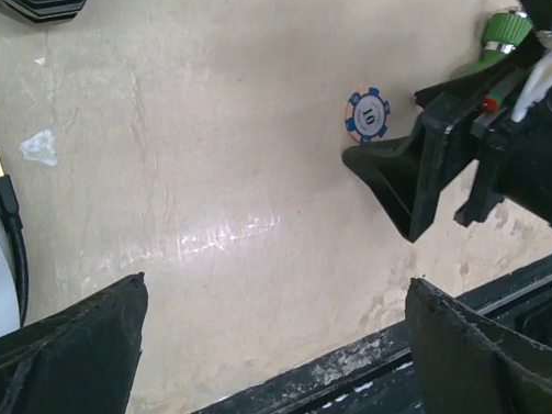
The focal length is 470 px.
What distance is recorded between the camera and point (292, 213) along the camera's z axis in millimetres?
319

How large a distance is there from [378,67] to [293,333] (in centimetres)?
19.9

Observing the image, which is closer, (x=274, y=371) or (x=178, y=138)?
(x=178, y=138)

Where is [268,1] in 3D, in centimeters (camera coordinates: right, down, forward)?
(-0.4, -12.3, 28.4)

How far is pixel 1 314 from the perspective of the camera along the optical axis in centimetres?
18.2

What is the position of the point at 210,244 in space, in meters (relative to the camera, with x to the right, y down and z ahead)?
(-0.040, 0.023, 0.293)

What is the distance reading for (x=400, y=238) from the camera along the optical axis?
0.375 metres

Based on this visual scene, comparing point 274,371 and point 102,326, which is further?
point 274,371

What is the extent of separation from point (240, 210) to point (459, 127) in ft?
0.467

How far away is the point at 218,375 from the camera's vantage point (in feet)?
1.026

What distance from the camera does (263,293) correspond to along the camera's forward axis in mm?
319

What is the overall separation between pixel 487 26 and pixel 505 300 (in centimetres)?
26.4

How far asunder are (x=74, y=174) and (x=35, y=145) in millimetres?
22

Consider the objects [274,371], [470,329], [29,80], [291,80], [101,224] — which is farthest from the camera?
[274,371]

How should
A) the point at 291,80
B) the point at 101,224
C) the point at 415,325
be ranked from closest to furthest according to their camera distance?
the point at 415,325 < the point at 101,224 < the point at 291,80

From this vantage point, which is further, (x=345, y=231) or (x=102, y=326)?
(x=345, y=231)

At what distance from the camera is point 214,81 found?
27.6cm

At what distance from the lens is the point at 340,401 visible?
369 mm

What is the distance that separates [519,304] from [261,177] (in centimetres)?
33.5

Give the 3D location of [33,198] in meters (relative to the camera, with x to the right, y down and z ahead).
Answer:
(-0.120, -0.004, 0.240)

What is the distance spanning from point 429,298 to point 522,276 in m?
0.419

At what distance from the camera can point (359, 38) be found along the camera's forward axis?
322 mm

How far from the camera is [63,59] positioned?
0.775ft
